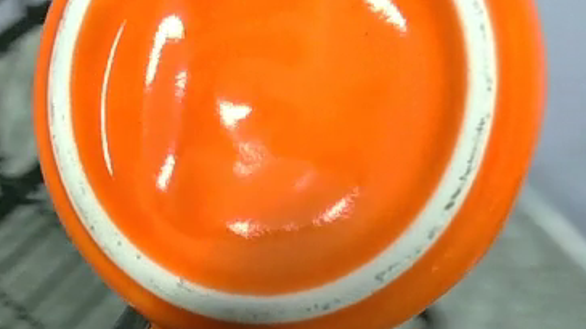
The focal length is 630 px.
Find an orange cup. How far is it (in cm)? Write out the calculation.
Location: (289, 77)
Endpoints: (34, 103), (541, 103)
Span in pixels = 541 − 34 = 507 px
Real span ≈ 8.6 cm
Depth = focal length × real span ÷ span in pixels = 630 × 8.6 ÷ 507 = 10.7 cm
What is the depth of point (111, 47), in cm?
11.2
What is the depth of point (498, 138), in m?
0.096
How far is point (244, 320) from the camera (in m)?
0.104
